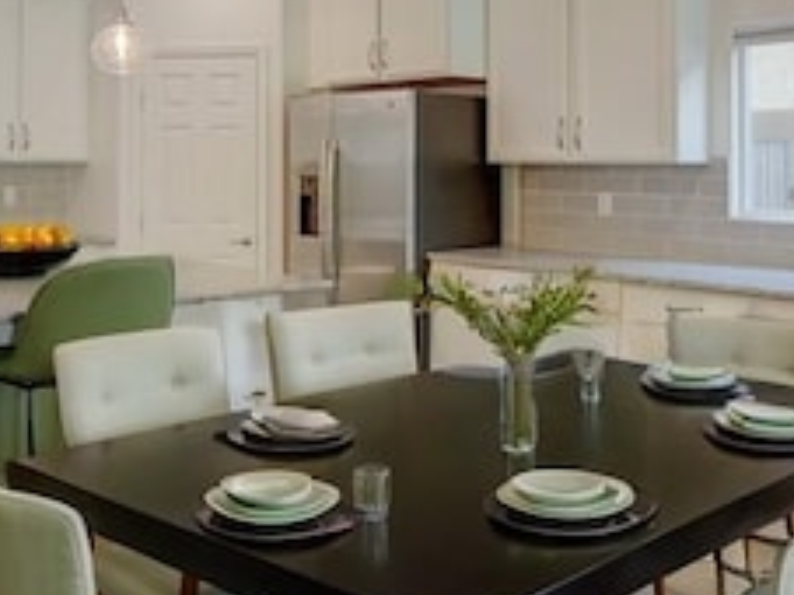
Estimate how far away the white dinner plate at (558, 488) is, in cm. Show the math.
Opposite edges: (500, 489), (632, 492)
Real size: about 23.1 cm
Apparent size = sqrt((632 - 500)^2 + (492 - 489)^2) = 132 px
Focal length: about 1030 px
Depth = focal length * real size / apparent size = 1030 * 23.1 / 132 = 180.2 cm
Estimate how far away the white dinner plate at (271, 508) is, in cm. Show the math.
Opposite edges: (204, 506), (340, 502)
Real size: about 23.2 cm
Apparent size = sqrt((340 - 204)^2 + (506 - 502)^2) = 136 px
Depth = focal length * real size / apparent size = 1030 * 23.2 / 136 = 175.7 cm
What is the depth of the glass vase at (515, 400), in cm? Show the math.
Opposite edges: (518, 355), (518, 457)
Real size: about 21.1 cm
Apparent size = 457 - 355 = 102 px
Depth = focal length * real size / apparent size = 1030 * 21.1 / 102 = 213.1 cm
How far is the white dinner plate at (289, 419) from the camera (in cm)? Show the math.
Opposite edges: (248, 419), (342, 425)
Real size: about 20.7 cm
Apparent size = sqrt((342 - 248)^2 + (425 - 419)^2) = 94 px
Depth = focal length * real size / apparent size = 1030 * 20.7 / 94 = 226.8 cm
